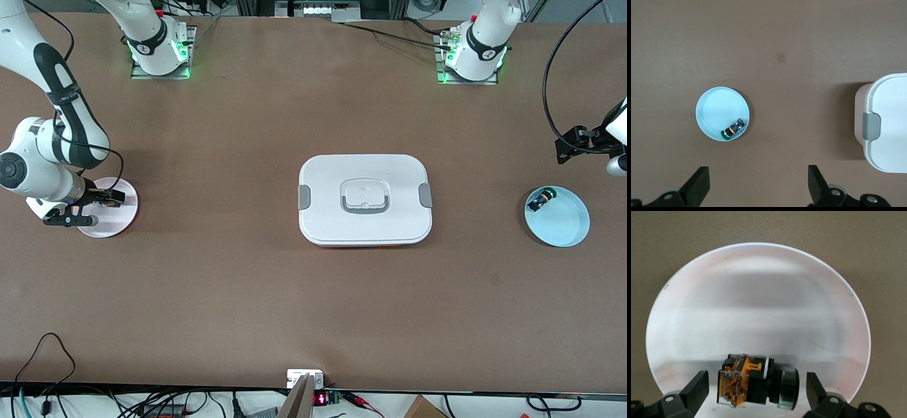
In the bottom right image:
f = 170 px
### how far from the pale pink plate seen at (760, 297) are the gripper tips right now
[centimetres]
8

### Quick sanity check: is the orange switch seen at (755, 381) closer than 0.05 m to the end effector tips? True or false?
True.

